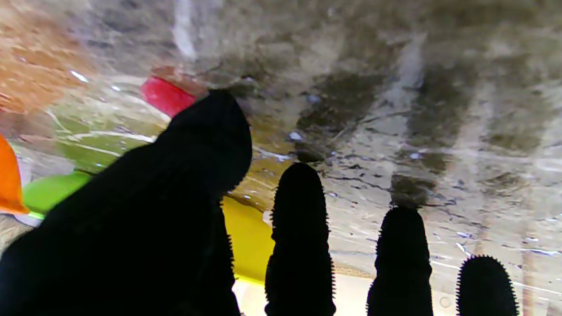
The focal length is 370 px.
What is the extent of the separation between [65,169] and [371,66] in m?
0.361

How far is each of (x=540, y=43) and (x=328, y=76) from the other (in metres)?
0.038

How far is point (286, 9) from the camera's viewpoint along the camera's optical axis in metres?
0.066

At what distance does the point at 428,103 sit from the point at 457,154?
2.6 cm

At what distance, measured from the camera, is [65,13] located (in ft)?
0.286

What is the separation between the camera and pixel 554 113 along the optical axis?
7.1 centimetres

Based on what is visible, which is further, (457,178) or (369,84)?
(457,178)

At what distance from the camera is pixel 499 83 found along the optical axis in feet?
0.221

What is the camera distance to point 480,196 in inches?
4.76

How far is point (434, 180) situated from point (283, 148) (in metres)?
0.051

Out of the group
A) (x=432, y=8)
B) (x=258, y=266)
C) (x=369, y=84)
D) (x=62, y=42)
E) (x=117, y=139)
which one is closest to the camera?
(x=432, y=8)

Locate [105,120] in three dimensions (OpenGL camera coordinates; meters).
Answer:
(-0.075, 0.016, -0.161)

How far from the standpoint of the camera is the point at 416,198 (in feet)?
0.463

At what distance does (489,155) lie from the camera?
0.093 m

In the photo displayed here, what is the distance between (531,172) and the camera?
9.5cm

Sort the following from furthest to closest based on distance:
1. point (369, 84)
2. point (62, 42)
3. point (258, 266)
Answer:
point (258, 266), point (62, 42), point (369, 84)

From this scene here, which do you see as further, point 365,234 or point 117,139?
point 365,234

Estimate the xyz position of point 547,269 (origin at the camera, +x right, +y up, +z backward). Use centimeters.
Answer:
(14.1, -5.9, -19.3)

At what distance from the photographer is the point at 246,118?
0.374 ft

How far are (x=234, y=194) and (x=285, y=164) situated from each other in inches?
3.68

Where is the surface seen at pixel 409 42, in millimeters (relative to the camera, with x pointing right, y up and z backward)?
(22, 19, -64)

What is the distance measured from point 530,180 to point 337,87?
0.061 meters
